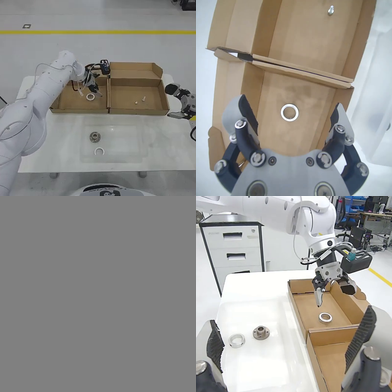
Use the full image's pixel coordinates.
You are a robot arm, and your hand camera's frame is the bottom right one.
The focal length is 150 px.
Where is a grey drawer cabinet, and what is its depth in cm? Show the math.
Pixel: (233, 246)
Opposite edges: (208, 256), (262, 240)
Size in the image = √((262 - 208)² + (256 - 240)²) = 56 px
True size ≈ 38.7 cm
Depth = focal length · true size / size in the image = 150 · 38.7 / 56 = 103.7 cm
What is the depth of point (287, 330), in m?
0.527
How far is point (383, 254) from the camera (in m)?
3.384
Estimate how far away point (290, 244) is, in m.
1.100
